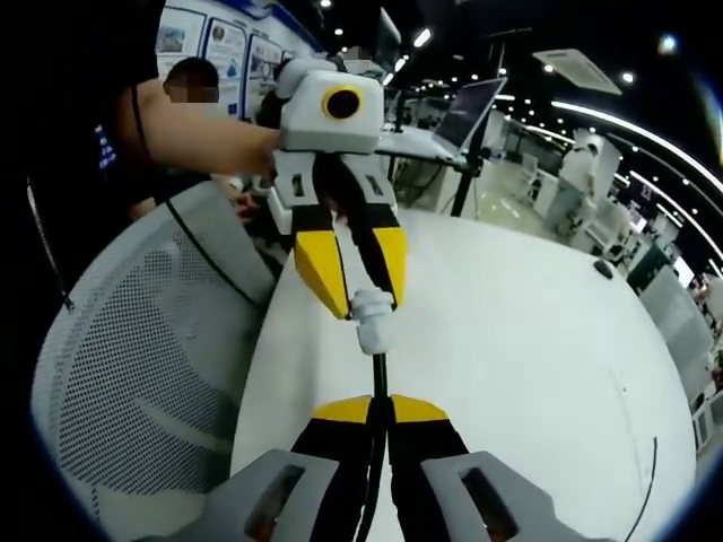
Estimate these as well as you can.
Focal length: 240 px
What distance separates the surface at (209, 375) from the surface at (354, 342) (centimetres)? Leave out the unit. -> 16.4
Given 9 centimetres, is the surface at (209, 375) nearer the camera than that? (yes/no) -> No.
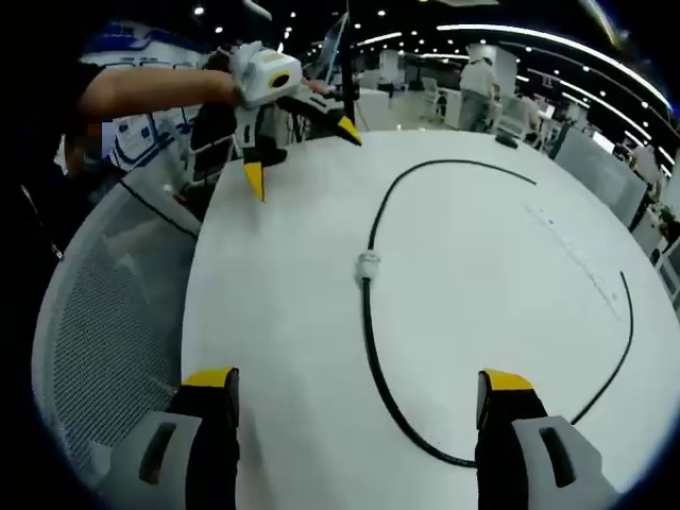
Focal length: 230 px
What distance separates the surface at (349, 181) from the surface at (466, 235) (centimetres)? Leave out the unit. -> 22.3
Given 28 centimetres, is the surface at (326, 408) nearer the camera than that? (yes/no) -> Yes.
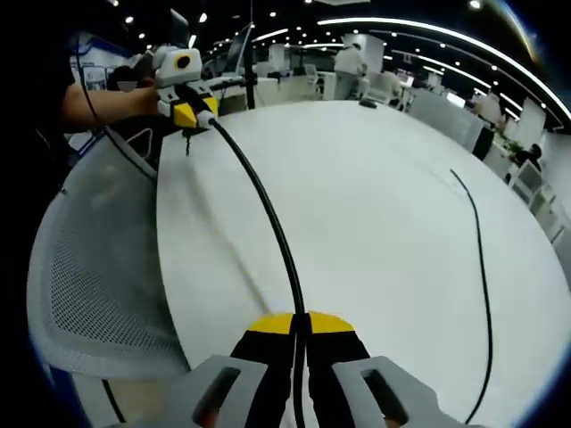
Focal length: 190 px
What distance separates the surface at (273, 197) from the surface at (251, 84) (centimetres)? Leave out the unit. -> 72.3
Given 11 centimetres, is the surface at (316, 226) nearer the camera than that? (yes/no) -> No.
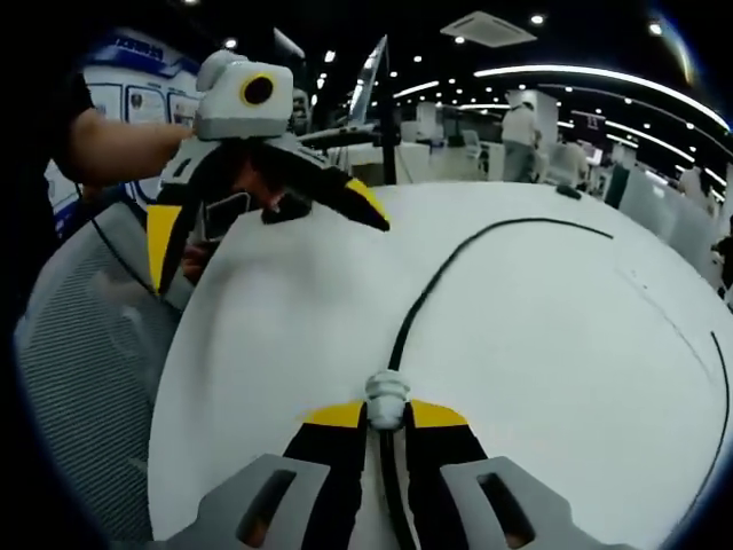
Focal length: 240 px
What distance separates the surface at (523, 119) from the surface at (480, 152) (centimetres)? Leave out the unit. -> 150.8
Given 8 centimetres, is the surface at (359, 358) nearer the camera than that? (yes/no) -> No.
